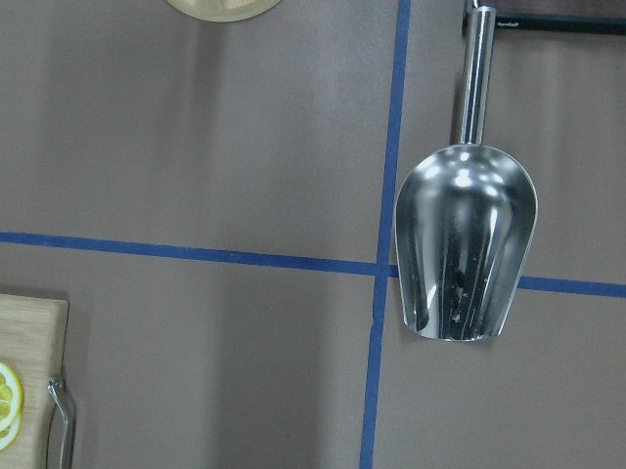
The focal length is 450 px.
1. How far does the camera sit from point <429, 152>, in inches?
Looks like 14.2 in.
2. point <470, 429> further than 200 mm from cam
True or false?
true
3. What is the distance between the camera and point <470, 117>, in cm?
Close to 31.4 cm.
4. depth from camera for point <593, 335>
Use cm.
Around 34.1 cm.
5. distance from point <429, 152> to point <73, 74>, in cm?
31.3 cm or so.
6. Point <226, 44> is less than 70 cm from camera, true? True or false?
true
